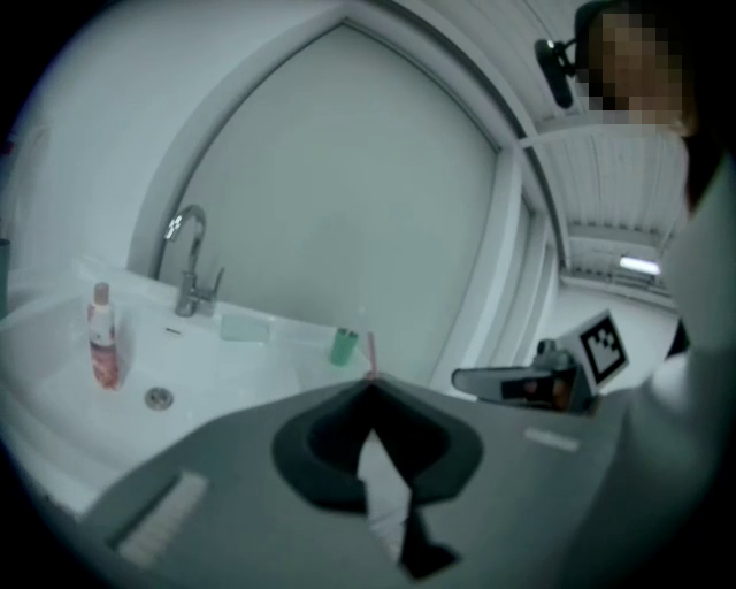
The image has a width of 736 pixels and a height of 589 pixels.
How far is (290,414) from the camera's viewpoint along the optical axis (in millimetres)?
58

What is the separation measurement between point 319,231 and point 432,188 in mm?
670

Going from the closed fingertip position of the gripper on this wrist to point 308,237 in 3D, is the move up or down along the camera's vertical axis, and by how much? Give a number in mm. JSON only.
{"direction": "up", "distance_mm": 266}

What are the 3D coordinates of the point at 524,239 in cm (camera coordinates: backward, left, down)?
(-153.7, -177.4, -62.8)

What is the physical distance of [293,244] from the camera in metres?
0.586

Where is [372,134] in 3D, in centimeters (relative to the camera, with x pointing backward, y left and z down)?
(-61.4, -0.9, -72.8)

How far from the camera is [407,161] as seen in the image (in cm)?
72.4

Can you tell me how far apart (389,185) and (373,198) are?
0.369 feet

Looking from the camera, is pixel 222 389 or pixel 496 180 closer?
pixel 222 389

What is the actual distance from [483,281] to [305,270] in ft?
3.616

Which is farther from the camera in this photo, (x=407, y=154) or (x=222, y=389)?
(x=407, y=154)

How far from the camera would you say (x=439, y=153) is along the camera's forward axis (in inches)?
31.63

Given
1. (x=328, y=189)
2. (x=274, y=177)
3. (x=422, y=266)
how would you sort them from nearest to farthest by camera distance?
(x=274, y=177), (x=328, y=189), (x=422, y=266)

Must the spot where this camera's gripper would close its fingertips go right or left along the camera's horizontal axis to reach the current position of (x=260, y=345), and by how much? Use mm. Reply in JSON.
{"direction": "left", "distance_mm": 278}

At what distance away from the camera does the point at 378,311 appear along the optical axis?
82.4cm

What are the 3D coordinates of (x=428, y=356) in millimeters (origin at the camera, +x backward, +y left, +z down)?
(-1087, -390, 412)

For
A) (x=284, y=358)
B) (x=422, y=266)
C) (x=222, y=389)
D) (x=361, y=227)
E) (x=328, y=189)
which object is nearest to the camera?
(x=222, y=389)

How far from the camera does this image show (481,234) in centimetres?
110.6

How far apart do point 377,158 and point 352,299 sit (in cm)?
64.9

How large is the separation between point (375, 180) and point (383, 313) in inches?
24.34

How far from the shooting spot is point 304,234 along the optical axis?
0.595 metres

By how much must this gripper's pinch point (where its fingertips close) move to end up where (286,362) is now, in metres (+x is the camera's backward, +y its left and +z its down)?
(-0.278, 0.214, 0.116)

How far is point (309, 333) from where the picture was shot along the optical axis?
527 mm

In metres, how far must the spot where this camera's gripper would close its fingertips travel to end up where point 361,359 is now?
0.428

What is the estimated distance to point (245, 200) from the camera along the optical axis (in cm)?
47.5

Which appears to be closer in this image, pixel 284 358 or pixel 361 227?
pixel 284 358

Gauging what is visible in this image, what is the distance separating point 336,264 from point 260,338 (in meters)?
0.400
